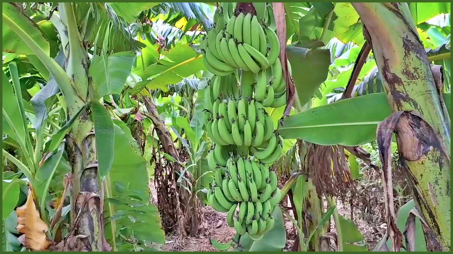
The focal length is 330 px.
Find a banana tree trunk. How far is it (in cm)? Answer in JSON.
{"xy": [81, 137], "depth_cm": 231.6}
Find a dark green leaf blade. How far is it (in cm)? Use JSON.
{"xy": [339, 121], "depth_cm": 169.2}
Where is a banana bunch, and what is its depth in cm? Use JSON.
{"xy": [242, 116], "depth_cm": 151.9}
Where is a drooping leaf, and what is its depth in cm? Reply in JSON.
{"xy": [125, 187], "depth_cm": 254.1}
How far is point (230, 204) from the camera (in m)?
1.62
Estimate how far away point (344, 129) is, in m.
1.69
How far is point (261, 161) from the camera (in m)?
1.65
